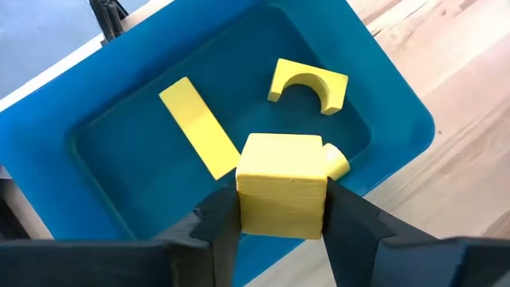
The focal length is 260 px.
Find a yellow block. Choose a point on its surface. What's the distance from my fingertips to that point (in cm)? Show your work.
Where the fingertips would meet: pixel (280, 191), depth ≈ 11.0 cm
Yellow block: pixel (181, 99), depth ≈ 22.3 cm
Forward = object depth - fingertip depth = 22.3 - 11.0 = 11.3 cm
Right of the fingertips ≈ -7.5 cm
Down from the fingertips ≈ -5.9 cm
Straight-line distance = √(forward² + right² + down²) = √(11.3² + (-7.5)² + (-5.9)²) = 14.8 cm
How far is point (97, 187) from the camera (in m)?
0.23
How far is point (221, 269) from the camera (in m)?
0.07
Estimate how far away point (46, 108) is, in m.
0.19
